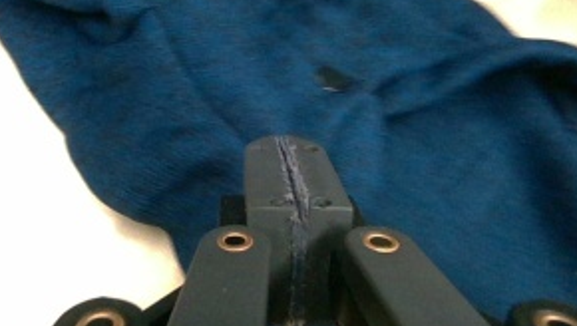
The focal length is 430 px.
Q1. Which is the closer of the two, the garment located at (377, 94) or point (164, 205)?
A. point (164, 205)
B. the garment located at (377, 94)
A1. A. point (164, 205)

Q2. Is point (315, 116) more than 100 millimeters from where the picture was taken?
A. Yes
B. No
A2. A. Yes

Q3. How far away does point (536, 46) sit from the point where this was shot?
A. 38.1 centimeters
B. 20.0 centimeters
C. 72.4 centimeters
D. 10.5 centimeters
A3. B. 20.0 centimeters

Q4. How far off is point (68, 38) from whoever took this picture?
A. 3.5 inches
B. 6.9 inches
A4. B. 6.9 inches

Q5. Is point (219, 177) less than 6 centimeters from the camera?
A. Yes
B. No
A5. B. No

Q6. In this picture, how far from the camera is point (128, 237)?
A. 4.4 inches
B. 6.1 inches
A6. B. 6.1 inches

